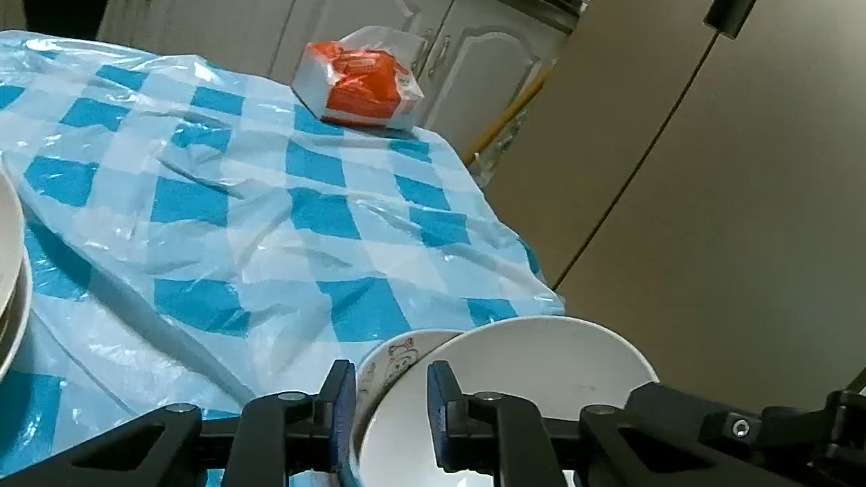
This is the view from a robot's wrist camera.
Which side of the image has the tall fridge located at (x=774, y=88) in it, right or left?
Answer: right
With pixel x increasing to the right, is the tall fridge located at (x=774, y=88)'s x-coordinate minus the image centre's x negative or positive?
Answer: positive
